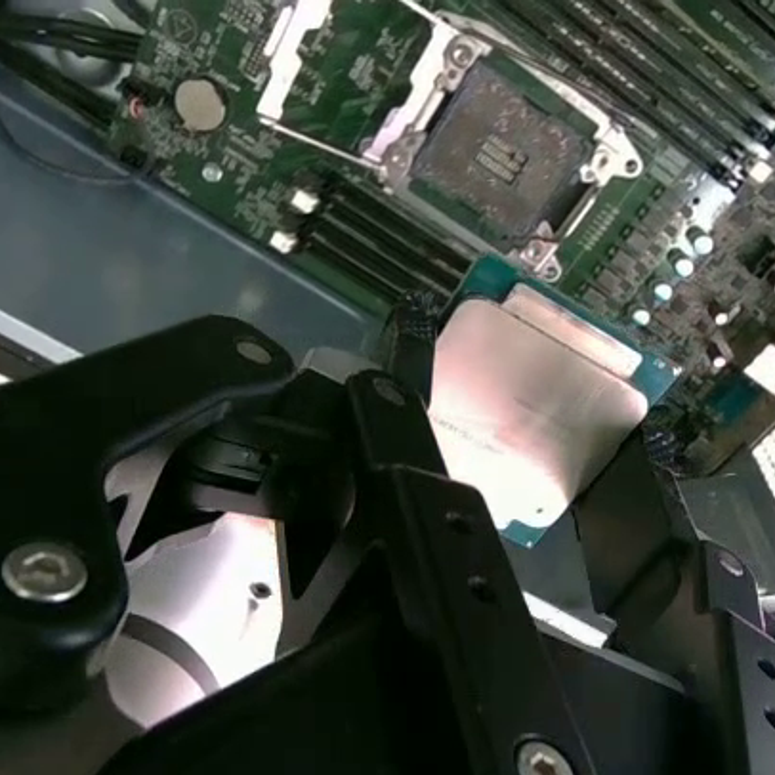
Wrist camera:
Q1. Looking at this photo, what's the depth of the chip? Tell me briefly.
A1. The range from the camera to the chip is 31.5cm.

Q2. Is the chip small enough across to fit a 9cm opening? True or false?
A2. True

